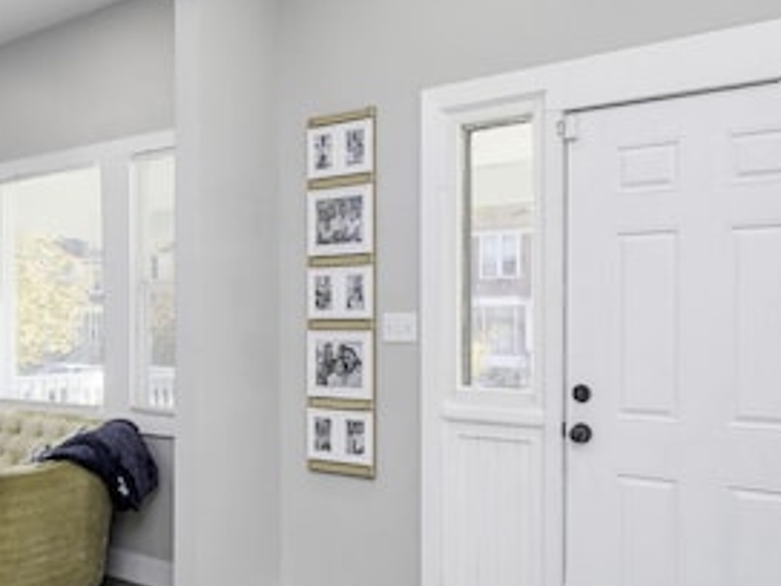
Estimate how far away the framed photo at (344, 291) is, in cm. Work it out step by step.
Endpoints: (306, 291), (374, 291)
Physical size ≈ 28.5 cm
Size in the image = 374 − 306 = 68 px
Focal length ≈ 880 px
Depth = focal length × physical size ÷ size in the image = 880 × 28.5 ÷ 68 = 368.8 cm
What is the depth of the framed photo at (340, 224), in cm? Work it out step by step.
Endpoints: (340, 186), (340, 255)
Physical size ≈ 29.2 cm
Size in the image = 255 − 186 = 69 px
Depth = focal length × physical size ÷ size in the image = 880 × 29.2 ÷ 69 = 372.4 cm
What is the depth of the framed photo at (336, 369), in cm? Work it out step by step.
Endpoints: (340, 329), (340, 399)
Physical size ≈ 29.3 cm
Size in the image = 399 − 329 = 70 px
Depth = focal length × physical size ÷ size in the image = 880 × 29.3 ÷ 70 = 368.3 cm
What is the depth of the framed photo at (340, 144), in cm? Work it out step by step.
Endpoints: (340, 114), (340, 177)
Physical size ≈ 26.7 cm
Size in the image = 177 − 114 = 63 px
Depth = focal length × physical size ÷ size in the image = 880 × 26.7 ÷ 63 = 373.0 cm
